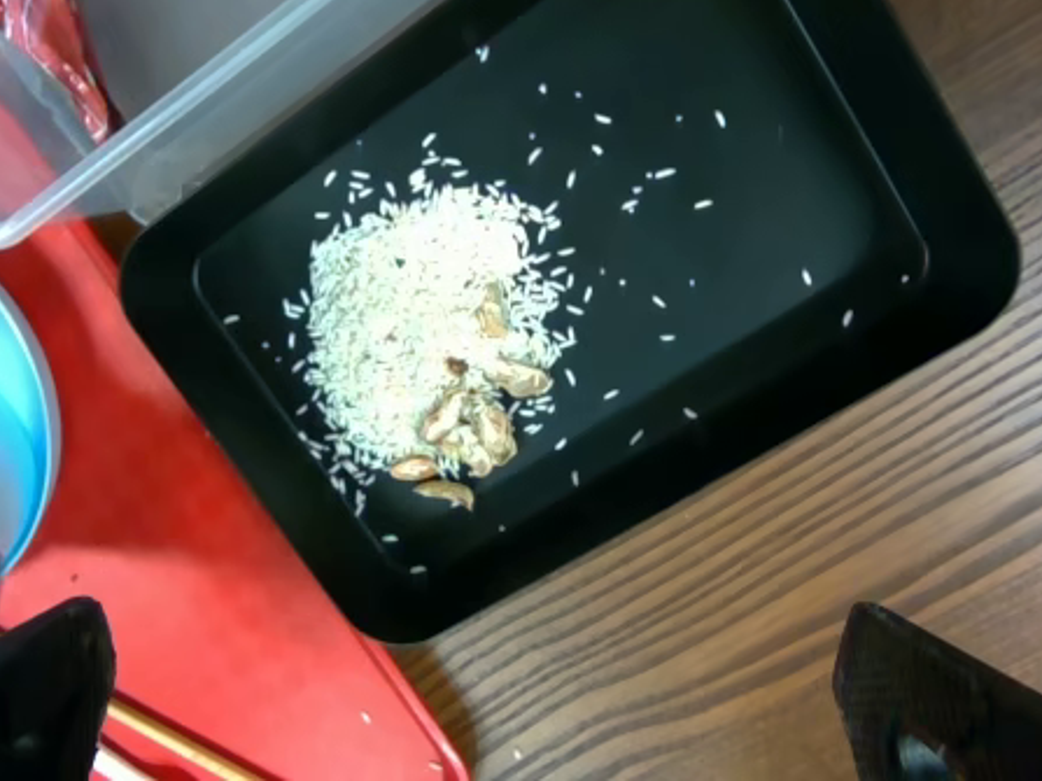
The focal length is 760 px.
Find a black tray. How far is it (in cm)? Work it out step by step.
Position in the image: (658, 26)
Edge pixels: (216, 438), (907, 50)
Apparent span = sqrt((907 - 216)**2 + (438 - 50)**2) = 792 px
Actual span ~ 27.3 cm
Distance = focal length * actual span / apparent span = 760 * 27.3 / 792 = 26.2 cm
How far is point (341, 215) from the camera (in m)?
0.30
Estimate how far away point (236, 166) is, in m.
0.27
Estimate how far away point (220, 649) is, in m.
0.35
